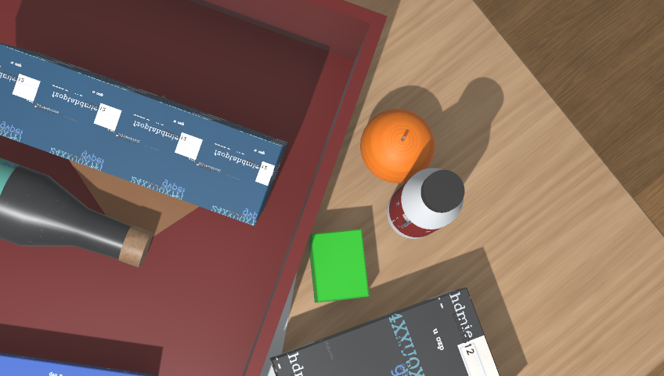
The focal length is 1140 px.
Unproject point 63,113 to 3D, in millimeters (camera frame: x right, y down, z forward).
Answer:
(-185, -51, 788)

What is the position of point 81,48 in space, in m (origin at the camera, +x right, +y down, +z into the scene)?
(-0.210, -0.117, 0.954)

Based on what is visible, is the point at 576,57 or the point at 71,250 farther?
the point at 576,57

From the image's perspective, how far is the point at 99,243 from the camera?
0.89m

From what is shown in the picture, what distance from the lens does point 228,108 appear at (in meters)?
0.96

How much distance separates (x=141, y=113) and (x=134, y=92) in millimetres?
15

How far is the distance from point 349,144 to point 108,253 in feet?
0.73

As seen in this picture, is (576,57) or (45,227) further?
(576,57)

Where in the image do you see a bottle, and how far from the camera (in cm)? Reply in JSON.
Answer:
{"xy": [426, 203], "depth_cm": 82.4}

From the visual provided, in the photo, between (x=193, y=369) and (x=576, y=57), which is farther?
(x=576, y=57)

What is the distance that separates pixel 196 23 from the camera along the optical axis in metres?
0.96

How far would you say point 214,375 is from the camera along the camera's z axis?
0.93 metres

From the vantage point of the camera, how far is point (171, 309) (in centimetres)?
93.3

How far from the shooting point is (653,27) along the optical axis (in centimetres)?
197.7

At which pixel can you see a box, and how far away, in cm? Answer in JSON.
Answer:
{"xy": [136, 135], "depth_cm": 78.9}

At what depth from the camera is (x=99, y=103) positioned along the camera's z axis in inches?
31.01

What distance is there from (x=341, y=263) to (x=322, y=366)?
0.09 metres

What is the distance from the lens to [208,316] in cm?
93.4

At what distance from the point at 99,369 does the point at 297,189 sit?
218 millimetres
